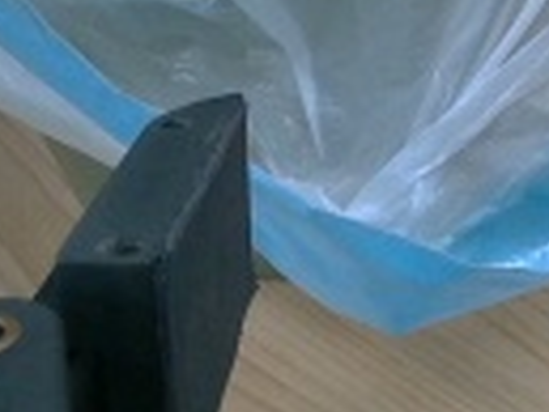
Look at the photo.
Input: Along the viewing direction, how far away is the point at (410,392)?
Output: 19.0 cm
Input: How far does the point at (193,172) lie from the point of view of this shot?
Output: 8.5 cm
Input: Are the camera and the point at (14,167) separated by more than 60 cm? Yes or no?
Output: no
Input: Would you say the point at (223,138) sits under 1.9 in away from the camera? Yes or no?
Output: no
